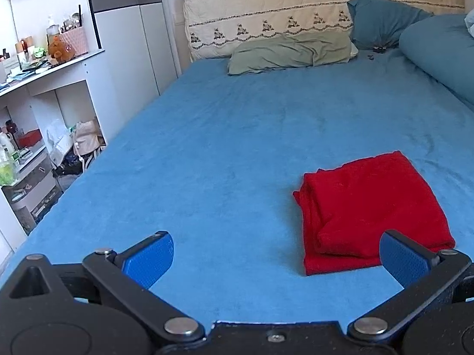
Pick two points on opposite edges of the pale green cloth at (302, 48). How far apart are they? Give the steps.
Real span ≈ 60.8 cm
Endpoints: (230, 57), (351, 43)
Span in the image = sqrt((351 - 230)^2 + (57 - 43)^2) = 122 px
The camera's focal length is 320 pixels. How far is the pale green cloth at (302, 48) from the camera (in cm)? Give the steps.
Depth = focal length * real span / span in the image = 320 * 60.8 / 122 = 159.5 cm
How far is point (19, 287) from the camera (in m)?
0.07
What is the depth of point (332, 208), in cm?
51.5
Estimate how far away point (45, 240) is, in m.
0.53
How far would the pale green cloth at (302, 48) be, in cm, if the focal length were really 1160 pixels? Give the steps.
Depth = focal length * real span / span in the image = 1160 * 60.8 / 122 = 578.1 cm
